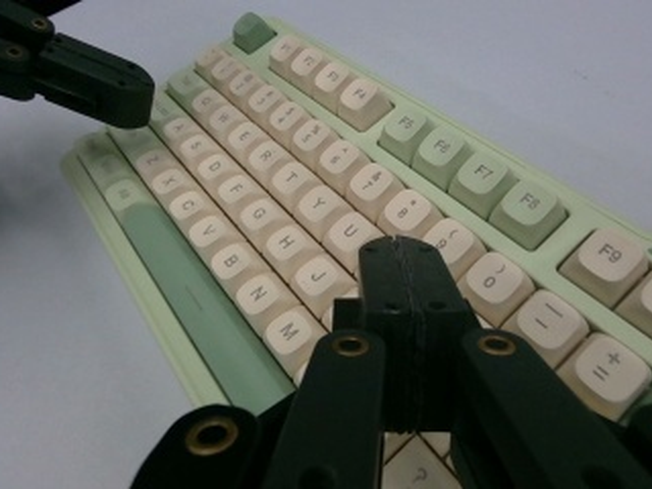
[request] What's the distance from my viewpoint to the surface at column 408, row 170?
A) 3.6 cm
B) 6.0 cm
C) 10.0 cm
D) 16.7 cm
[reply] D
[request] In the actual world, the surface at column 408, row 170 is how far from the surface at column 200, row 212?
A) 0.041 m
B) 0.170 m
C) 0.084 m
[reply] C
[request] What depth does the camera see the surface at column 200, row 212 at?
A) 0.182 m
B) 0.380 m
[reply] A
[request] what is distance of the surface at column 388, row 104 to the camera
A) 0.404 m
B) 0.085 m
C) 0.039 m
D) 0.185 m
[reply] D
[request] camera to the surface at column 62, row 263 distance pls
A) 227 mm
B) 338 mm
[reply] A
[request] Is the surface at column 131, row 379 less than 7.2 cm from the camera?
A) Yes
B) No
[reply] B
